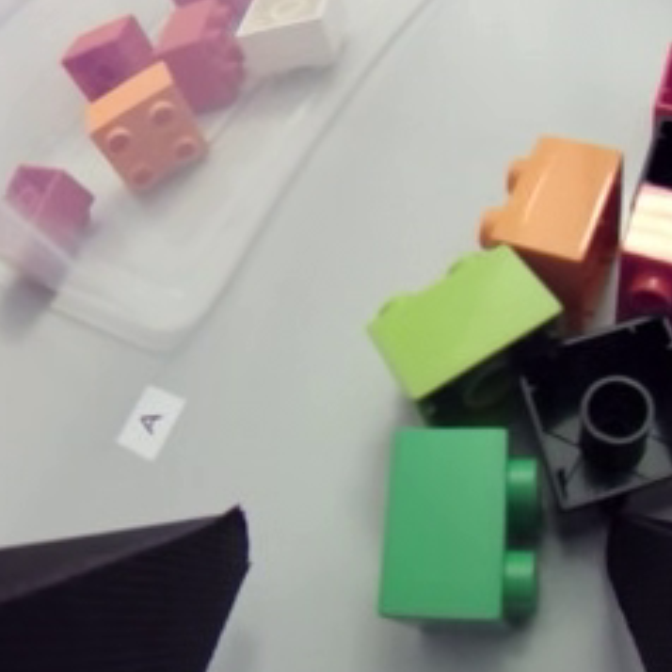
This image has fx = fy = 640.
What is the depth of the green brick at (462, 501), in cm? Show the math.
Real size ≈ 3.0 cm
Edge pixels: (456, 620), (467, 431)
Size in pixels = √((467 − 456)² + (620 − 431)²) = 189 px
Distance = focal length × real size / size in pixels = 640 × 3.0 / 189 = 10.2 cm
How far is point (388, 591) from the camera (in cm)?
9.4
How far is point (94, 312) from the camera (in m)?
0.181
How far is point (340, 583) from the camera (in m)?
0.127
